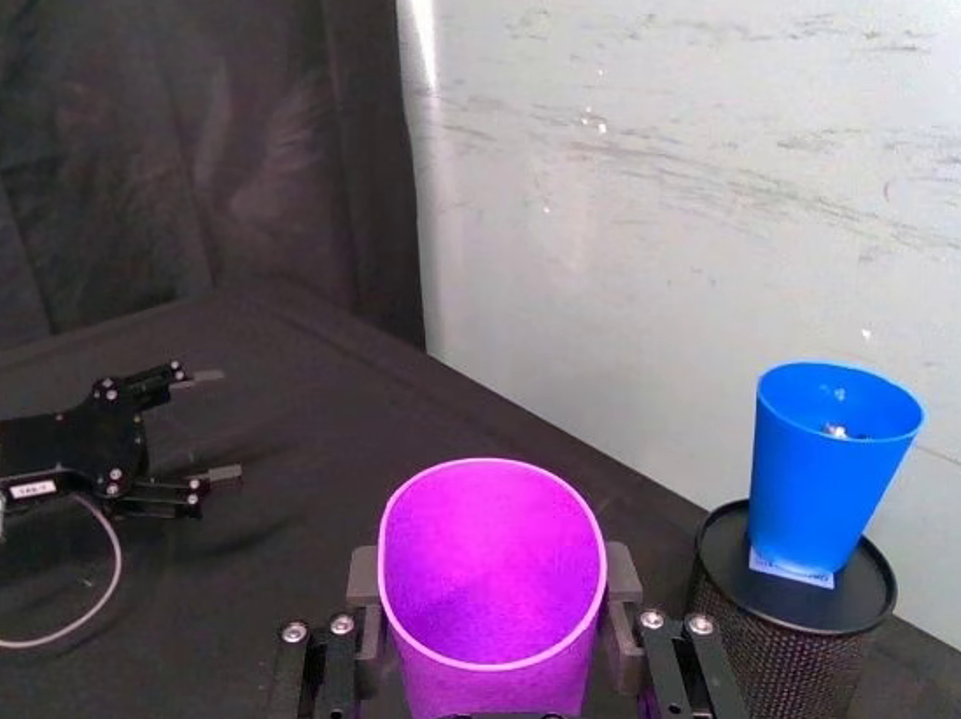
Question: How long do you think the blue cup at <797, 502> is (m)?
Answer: ~0.094 m

